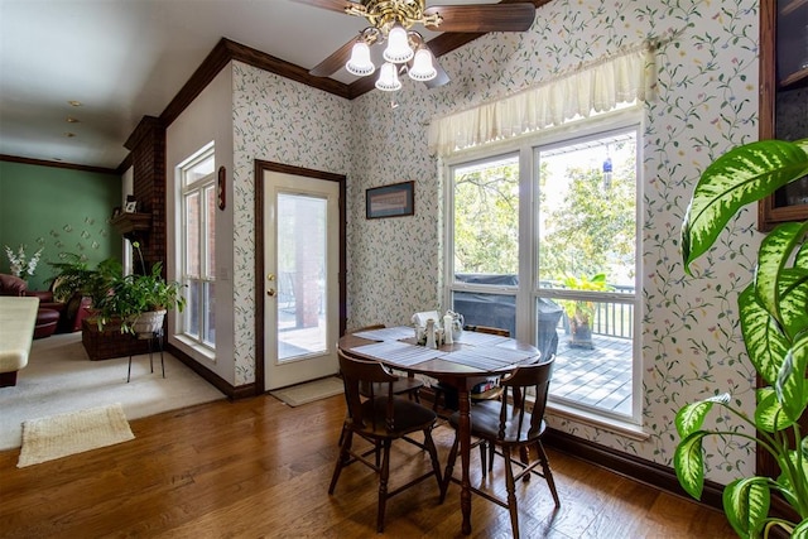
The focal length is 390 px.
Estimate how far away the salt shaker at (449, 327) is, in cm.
223.0
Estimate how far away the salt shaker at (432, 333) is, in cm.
217.4
